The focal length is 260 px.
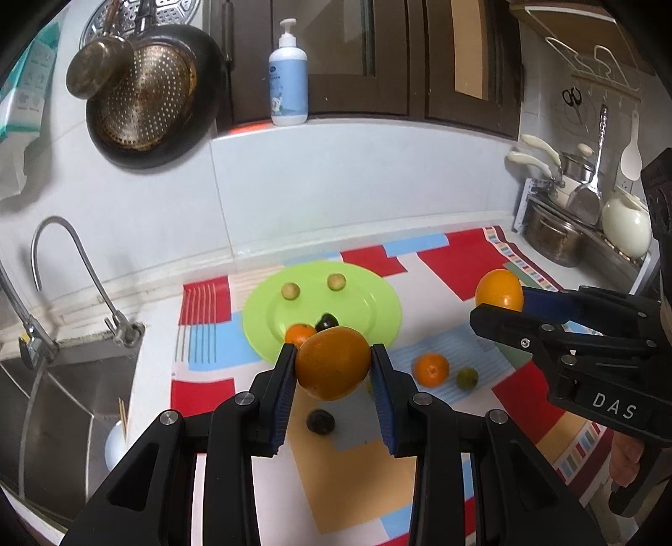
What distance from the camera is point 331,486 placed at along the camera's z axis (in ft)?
0.61

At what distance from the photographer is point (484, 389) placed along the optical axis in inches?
10.04

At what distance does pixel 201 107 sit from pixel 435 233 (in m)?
0.49

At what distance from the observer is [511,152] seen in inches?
17.44

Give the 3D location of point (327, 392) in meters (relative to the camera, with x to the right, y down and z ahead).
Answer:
(-0.002, 0.045, 0.101)

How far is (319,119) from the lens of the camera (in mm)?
371

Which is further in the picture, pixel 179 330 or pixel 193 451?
pixel 179 330

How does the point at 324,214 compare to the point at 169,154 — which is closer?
the point at 169,154

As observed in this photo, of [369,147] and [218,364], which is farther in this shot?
[369,147]

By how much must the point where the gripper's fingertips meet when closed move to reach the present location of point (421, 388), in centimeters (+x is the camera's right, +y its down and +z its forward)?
(10.1, 8.4, 13.7)

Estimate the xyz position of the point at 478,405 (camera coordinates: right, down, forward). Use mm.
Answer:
(168, 139, 239)

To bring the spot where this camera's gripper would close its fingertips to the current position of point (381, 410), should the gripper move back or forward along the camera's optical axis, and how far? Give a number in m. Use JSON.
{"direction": "back", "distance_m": 0.041}

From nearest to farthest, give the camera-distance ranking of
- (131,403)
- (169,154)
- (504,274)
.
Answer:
1. (504,274)
2. (131,403)
3. (169,154)

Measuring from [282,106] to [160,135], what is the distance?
0.18 metres

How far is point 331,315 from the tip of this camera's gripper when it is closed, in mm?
196

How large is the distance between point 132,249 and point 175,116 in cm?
24.1

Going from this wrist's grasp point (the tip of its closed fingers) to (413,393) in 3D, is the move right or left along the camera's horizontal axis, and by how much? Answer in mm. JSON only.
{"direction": "right", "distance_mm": 28}

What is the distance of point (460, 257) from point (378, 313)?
0.819 ft

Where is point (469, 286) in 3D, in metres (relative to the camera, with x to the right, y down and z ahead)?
(0.240, 0.002, 0.408)

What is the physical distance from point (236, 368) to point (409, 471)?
9.07 inches

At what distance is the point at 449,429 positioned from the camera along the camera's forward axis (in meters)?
0.06

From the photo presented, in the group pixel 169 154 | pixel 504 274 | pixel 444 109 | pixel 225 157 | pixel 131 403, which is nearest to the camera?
pixel 504 274

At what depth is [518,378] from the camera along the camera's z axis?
0.846 feet

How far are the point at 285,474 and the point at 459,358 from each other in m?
0.25

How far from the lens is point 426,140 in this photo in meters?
0.40

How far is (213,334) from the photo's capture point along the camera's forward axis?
33.5 centimetres

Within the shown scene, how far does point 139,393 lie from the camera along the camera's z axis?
0.824 feet
